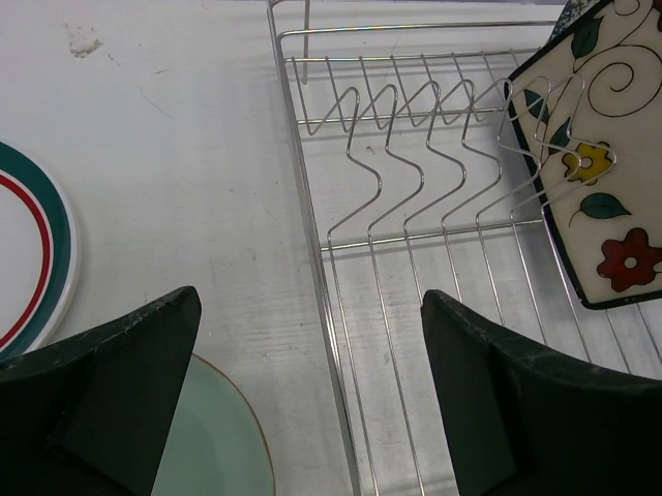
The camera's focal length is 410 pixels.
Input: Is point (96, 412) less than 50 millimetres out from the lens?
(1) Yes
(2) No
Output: (2)
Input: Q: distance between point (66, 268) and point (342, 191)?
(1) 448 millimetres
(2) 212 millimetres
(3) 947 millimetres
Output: (2)
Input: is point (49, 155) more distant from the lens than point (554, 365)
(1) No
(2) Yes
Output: (2)
